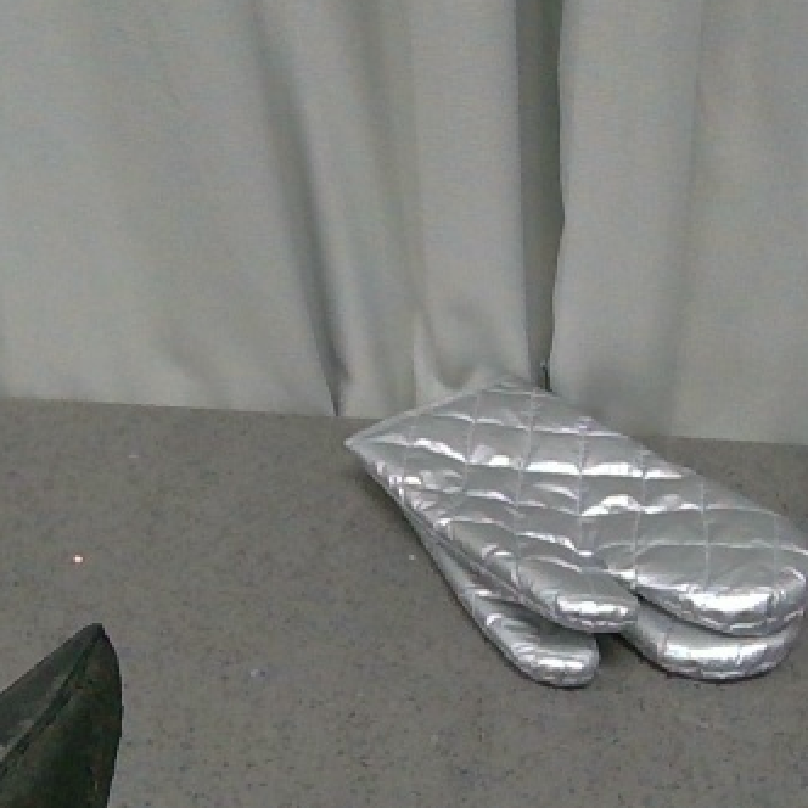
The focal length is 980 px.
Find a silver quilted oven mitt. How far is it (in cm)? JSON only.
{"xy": [560, 529], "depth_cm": 54.4}
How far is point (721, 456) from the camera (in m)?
0.67
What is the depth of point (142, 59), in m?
0.57
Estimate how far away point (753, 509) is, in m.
0.54
